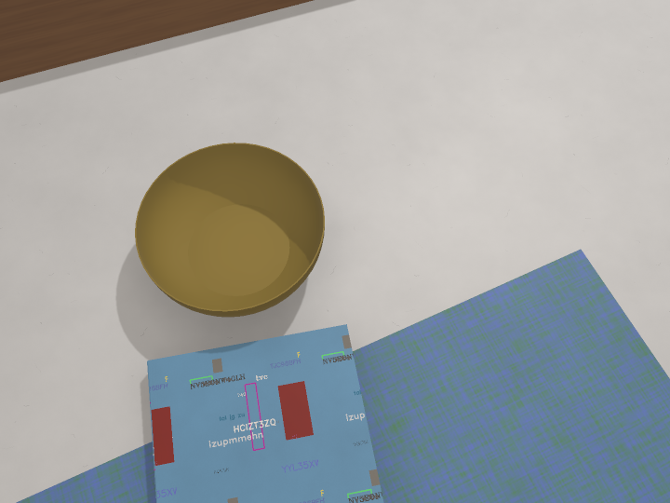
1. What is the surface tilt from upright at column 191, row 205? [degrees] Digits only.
49
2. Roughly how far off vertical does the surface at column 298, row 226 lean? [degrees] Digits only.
52
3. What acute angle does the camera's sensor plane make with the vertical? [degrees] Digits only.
65
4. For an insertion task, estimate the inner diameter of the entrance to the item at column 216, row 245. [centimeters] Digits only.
14.9
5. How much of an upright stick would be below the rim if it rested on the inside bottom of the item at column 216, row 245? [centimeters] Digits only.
5.0
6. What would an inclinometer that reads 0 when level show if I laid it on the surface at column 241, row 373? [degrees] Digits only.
0
